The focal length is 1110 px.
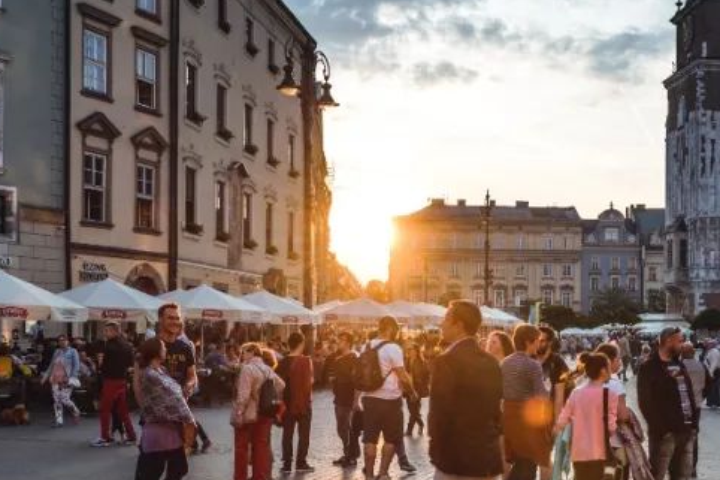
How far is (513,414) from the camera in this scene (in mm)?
10282

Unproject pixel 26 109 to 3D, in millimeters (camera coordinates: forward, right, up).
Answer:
(30124, -8637, 3333)

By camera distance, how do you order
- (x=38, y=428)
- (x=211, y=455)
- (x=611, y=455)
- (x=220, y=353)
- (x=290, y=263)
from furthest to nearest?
1. (x=290, y=263)
2. (x=220, y=353)
3. (x=38, y=428)
4. (x=211, y=455)
5. (x=611, y=455)

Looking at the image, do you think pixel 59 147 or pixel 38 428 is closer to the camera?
pixel 38 428

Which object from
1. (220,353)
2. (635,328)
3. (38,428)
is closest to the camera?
(38,428)

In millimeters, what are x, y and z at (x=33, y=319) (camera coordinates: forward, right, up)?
(21728, -6181, -1533)

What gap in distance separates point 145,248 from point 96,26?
6608 millimetres

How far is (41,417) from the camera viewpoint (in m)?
22.1

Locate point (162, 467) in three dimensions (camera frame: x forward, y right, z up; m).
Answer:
(10.53, -1.85, -2.14)

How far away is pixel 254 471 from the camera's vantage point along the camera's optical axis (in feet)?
41.9

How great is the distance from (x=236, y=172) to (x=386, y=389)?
2846 centimetres

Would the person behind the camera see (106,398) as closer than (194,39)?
Yes

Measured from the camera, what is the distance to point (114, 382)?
17.5m

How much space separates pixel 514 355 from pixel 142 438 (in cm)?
360

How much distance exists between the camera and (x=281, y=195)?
48.7 m

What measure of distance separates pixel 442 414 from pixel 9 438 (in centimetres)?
1285

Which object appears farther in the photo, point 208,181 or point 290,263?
point 290,263

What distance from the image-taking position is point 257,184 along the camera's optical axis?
1760 inches

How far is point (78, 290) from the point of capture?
24.7 m

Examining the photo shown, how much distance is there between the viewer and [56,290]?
101 ft

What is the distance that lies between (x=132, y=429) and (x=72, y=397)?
19.7 feet

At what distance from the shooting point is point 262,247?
148 ft

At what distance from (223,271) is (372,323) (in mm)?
11959
